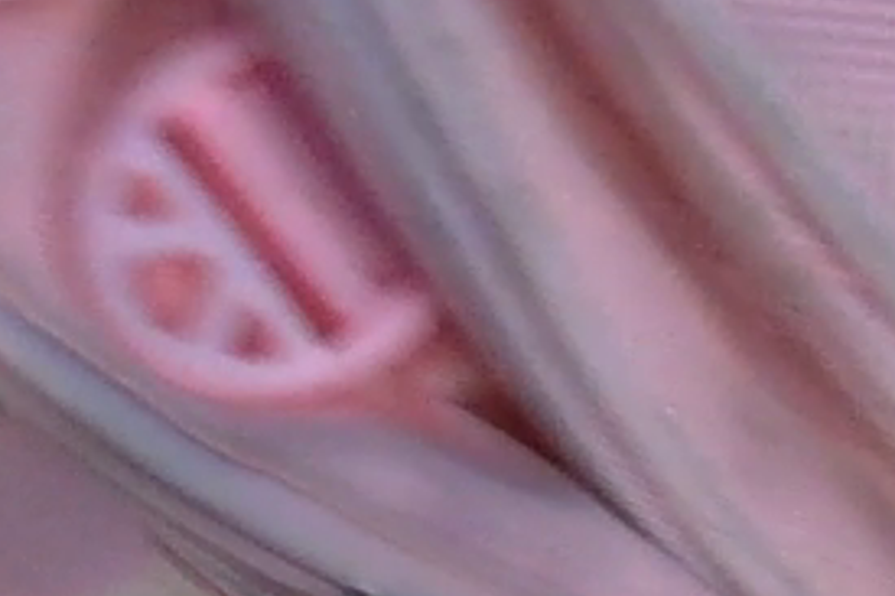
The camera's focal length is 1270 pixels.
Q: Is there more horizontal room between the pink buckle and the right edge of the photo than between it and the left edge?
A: Yes.
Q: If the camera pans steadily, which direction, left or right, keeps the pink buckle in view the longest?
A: Left.
